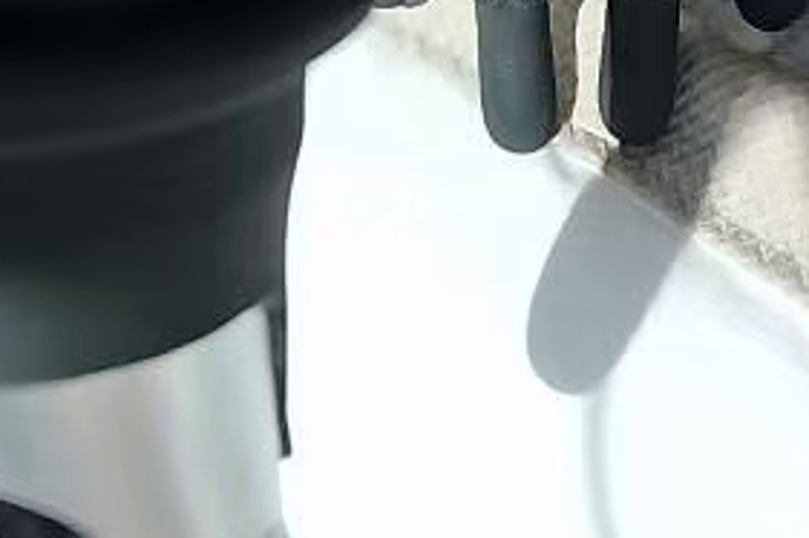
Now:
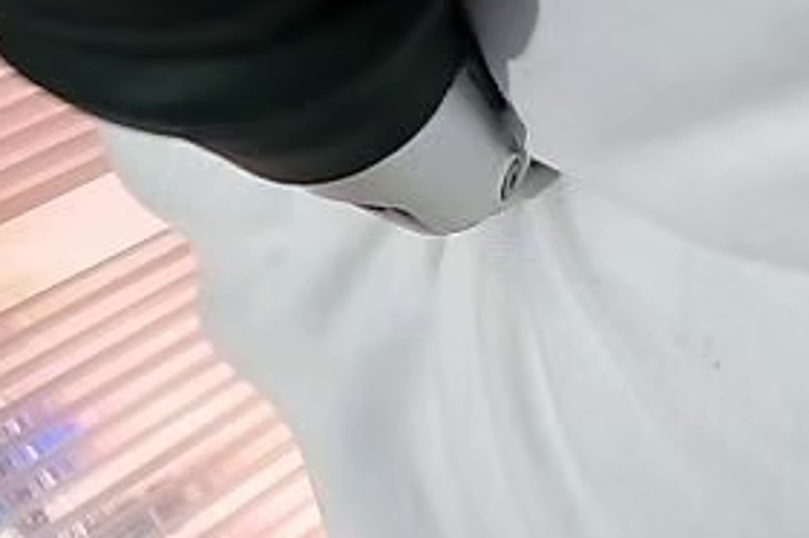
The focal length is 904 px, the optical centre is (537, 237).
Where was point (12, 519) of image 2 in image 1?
out of view
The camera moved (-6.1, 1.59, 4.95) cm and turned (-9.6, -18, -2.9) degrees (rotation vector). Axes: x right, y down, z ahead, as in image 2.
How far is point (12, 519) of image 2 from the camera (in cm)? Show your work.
Match in image 1: out of view, so can't triangulate
Depth by eye ≈ 107.2 cm
